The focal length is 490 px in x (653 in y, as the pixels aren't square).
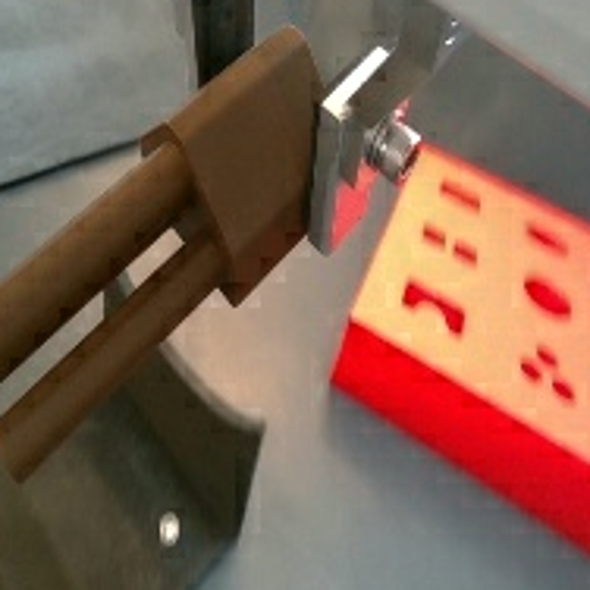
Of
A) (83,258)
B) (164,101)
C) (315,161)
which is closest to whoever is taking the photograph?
(83,258)

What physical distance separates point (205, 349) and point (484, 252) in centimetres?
22.5

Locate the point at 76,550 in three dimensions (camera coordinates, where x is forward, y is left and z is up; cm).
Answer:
(23.2, 10.5, -9.3)

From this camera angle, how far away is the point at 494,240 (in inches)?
16.15

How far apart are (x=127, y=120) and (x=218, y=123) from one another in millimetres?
380

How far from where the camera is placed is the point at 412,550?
288mm

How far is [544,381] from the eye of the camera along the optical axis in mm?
323

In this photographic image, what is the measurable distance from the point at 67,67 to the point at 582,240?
470 millimetres

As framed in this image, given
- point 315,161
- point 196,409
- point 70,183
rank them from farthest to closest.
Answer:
point 70,183, point 196,409, point 315,161

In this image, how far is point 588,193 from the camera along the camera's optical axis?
19.67 inches

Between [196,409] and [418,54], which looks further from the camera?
[196,409]

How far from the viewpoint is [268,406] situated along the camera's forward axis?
32.1 cm

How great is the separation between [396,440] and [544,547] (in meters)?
0.09

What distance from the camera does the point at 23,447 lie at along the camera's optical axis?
3.97 inches

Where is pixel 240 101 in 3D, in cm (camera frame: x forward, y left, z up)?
(11.5, 1.3, 3.5)

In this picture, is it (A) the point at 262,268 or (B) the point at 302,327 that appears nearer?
(A) the point at 262,268

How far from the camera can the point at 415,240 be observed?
15.07 inches

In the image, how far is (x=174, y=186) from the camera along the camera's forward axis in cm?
11.1

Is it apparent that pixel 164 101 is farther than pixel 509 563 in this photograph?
Yes

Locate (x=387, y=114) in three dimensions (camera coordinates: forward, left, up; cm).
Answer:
(11.2, -2.1, 3.1)

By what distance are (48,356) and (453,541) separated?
259mm

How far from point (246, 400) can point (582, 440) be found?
0.648ft

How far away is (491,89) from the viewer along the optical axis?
0.53 meters
